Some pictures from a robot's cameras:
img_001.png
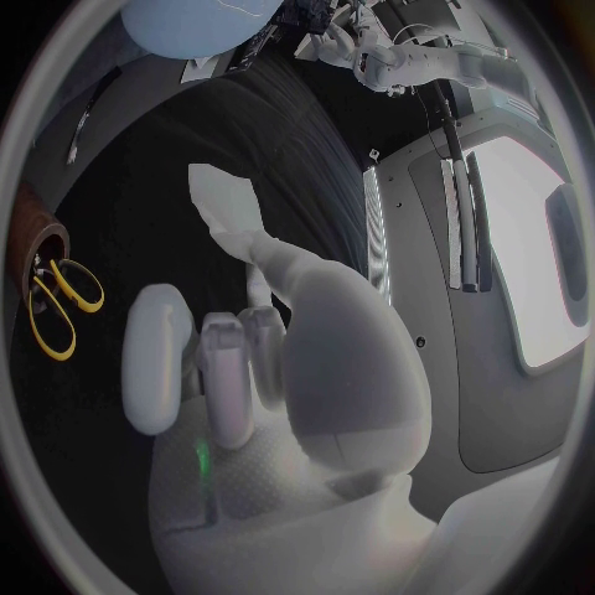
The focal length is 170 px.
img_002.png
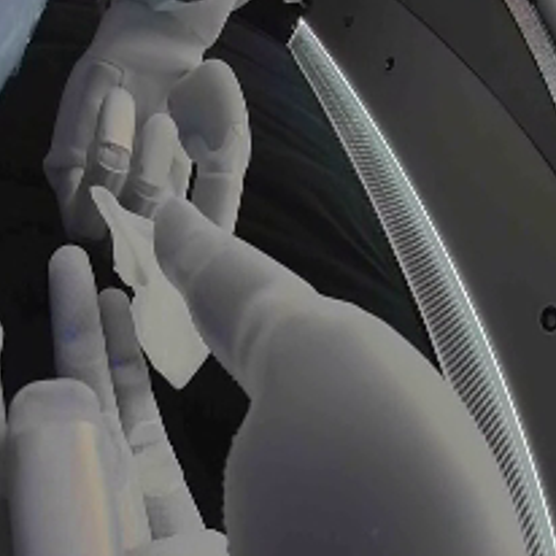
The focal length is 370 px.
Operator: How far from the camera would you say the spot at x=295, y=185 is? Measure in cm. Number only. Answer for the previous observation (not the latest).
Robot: 104
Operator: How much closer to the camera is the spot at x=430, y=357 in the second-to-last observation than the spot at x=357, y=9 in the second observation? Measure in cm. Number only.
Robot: 125
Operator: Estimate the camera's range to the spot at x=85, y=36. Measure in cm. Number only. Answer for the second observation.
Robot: 117
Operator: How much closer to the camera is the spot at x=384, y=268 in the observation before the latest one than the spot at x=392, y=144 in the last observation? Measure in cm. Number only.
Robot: 31
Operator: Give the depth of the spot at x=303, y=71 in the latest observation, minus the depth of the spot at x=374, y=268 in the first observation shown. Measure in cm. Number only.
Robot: 88
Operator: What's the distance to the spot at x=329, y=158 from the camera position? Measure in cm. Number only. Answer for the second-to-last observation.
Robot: 153
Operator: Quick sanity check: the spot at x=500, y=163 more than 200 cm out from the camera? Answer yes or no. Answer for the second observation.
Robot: no
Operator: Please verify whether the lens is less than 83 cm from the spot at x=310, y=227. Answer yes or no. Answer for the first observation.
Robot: no
